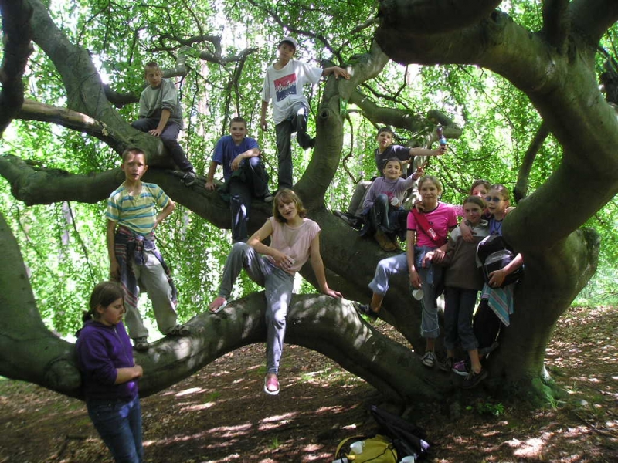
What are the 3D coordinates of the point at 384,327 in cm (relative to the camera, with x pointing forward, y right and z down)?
(916, 130, 165)

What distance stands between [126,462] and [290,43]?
3646mm

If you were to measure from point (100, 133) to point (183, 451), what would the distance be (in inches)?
113

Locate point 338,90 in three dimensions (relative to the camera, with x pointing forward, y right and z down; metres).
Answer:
(4.63, 0.26, -1.22)

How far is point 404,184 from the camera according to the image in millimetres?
4684

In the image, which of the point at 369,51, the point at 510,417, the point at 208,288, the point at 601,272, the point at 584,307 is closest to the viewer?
the point at 510,417

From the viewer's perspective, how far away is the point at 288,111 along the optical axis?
15.9 feet

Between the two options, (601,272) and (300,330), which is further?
(601,272)

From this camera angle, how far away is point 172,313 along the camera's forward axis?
3.42 metres

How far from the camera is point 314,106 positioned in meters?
7.29

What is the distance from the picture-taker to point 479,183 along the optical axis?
4.10m

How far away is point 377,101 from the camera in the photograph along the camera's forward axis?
833 cm

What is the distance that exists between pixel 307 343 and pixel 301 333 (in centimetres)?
14

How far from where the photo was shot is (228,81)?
7.53 metres

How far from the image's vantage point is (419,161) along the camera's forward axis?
478cm

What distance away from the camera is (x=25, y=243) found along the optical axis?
9.52 meters

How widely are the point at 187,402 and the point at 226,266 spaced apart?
2.87 meters

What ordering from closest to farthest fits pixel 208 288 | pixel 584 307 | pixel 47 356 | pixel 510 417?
pixel 47 356
pixel 510 417
pixel 208 288
pixel 584 307

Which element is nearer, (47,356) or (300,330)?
(47,356)

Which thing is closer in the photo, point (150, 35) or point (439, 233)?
point (439, 233)

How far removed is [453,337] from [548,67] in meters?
2.03

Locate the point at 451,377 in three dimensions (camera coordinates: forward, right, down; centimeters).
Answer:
(396, 106, 109)

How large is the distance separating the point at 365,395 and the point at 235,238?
1.87 m
